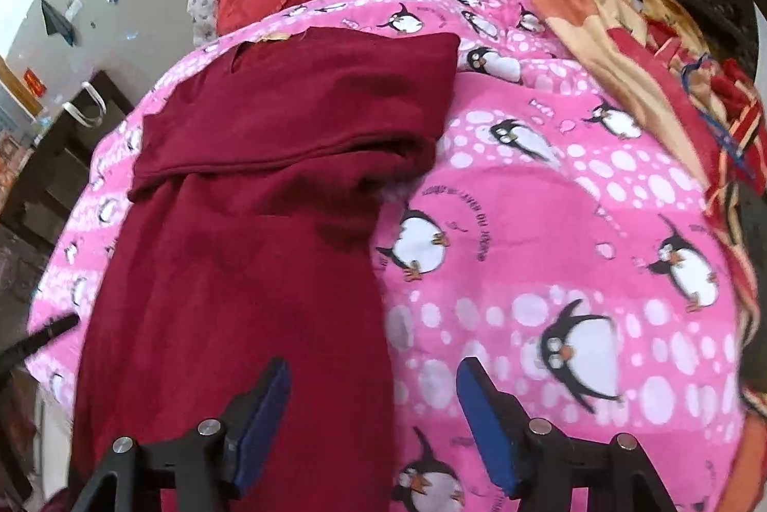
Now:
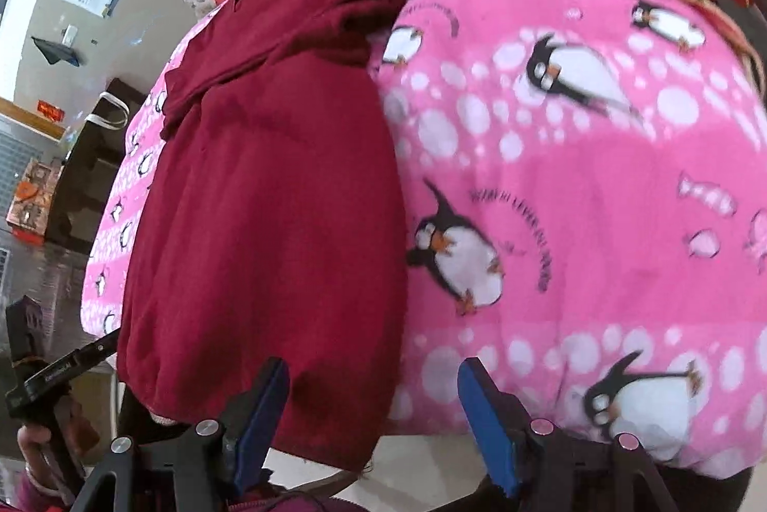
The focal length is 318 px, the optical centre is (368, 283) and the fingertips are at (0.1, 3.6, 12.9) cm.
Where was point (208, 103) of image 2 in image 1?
[185, 198]
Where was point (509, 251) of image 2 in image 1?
[472, 492]
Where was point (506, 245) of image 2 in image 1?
[471, 486]
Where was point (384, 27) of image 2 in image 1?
[400, 184]
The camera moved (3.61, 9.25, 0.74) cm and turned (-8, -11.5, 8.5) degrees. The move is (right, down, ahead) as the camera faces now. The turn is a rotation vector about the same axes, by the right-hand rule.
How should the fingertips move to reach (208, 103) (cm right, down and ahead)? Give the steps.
Match in image 1: (185, 198)
Lens distortion: too large to triangulate
Estimated depth ≈ 22.4 cm
Right of the camera ≈ -14.3 cm
Down from the camera ≈ -16.1 cm
From the fingertips = (right, down, depth) - fingertips = (-14.3, -16.1, 22.4) - (0.1, 3.6, 12.9) = (-14.4, -19.7, 9.5) cm
If I closed now, would that point be between the fingertips? no
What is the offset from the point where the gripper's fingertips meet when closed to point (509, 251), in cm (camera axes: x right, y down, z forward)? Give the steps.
Match in image 1: (472, 492)
Lens distortion: too large to triangulate
Estimated depth ≈ 12.5 cm
Right of the camera ≈ 6.0 cm
Down from the camera ≈ -1.4 cm
From the fingertips = (right, down, depth) - fingertips = (6.0, -1.4, 12.5) - (0.1, 3.6, 12.9) = (5.9, -5.0, -0.4) cm
If I closed now, would that point be between the fingertips? no
